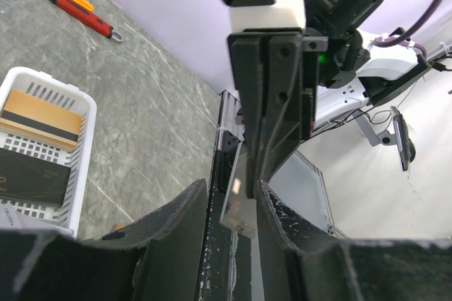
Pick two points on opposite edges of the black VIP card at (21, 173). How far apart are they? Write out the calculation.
Physical size ≈ 5.5 cm
Endpoints: (15, 200), (26, 155)
Size in pixels = √((26 − 15)² + (200 − 155)²) = 46 px
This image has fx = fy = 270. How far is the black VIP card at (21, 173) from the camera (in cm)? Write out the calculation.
Depth = focal length × physical size ÷ size in pixels = 270 × 5.5 ÷ 46 = 32.3 cm
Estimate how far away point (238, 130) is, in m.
0.777
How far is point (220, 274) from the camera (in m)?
0.477
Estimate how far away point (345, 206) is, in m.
1.668
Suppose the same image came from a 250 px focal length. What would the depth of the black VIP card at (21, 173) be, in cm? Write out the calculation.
Depth = focal length × physical size ÷ size in pixels = 250 × 5.5 ÷ 46 = 29.9 cm
